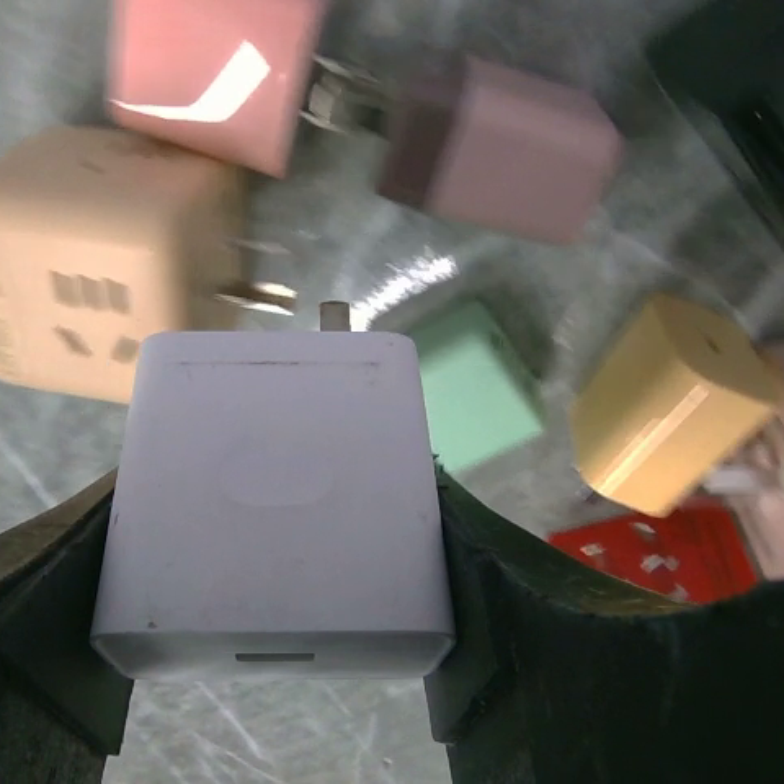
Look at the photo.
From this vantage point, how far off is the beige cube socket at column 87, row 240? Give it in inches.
about 5.4 inches
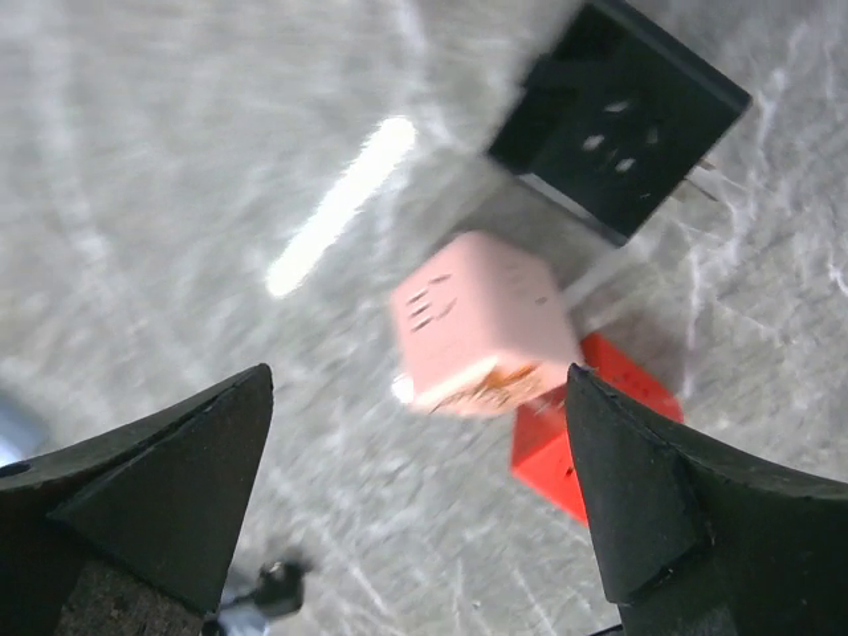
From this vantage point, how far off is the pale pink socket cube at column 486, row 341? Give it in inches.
about 7.3 inches
